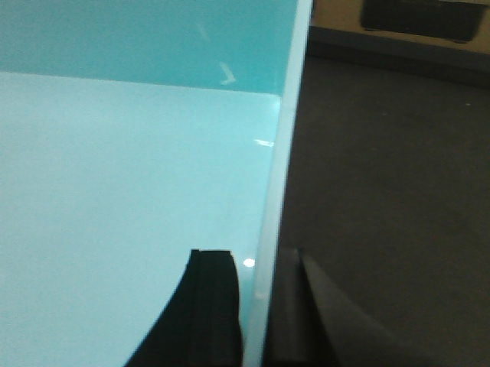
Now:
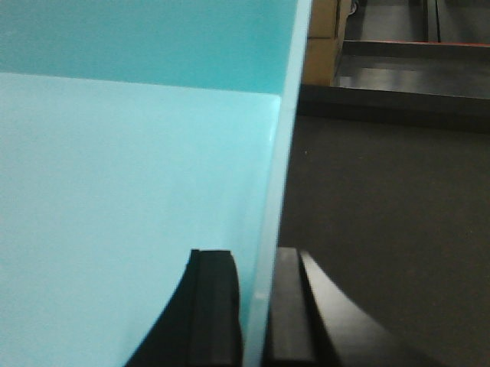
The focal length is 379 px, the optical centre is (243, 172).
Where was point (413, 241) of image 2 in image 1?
[416, 240]
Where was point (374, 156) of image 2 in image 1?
[377, 154]
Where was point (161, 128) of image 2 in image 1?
[152, 112]
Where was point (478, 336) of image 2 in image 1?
[484, 338]
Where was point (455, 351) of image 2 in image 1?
[459, 353]
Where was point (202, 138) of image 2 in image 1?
[195, 122]
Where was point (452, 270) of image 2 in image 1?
[456, 270]
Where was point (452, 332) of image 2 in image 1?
[457, 334]
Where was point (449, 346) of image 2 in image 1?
[453, 349]
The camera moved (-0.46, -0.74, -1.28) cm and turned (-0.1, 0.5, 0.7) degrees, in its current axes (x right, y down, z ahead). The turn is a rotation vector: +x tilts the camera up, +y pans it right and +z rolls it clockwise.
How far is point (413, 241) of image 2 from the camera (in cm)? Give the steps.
Match in image 1: (416, 240)
Lens distortion: small
Without the rotation = (416, 240) rotated by (0.1, -0.5, -0.7) degrees = (413, 237)
Shift in y = 237 - 241 = -4 px, too small to triangulate
Depth by eye ~ 59.5 cm
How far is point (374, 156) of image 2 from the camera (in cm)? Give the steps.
Match in image 1: (377, 154)
Lens distortion: small
Without the rotation = (377, 154) rotated by (0.1, -0.5, -0.7) degrees = (373, 152)
Shift in y = 152 - 156 = -4 px, too small to triangulate
Depth by eye ~ 75.0 cm
